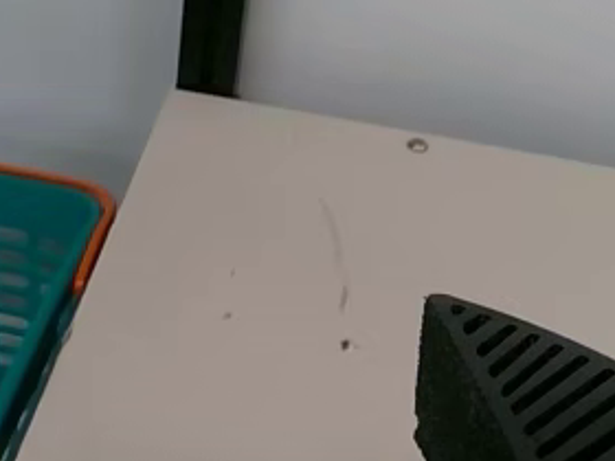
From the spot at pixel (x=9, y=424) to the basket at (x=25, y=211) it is 0.219 metres.
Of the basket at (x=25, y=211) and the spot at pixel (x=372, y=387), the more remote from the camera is the basket at (x=25, y=211).
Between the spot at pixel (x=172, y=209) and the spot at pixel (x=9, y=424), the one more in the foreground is the spot at pixel (x=9, y=424).
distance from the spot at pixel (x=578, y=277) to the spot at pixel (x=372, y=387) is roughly 0.163 metres
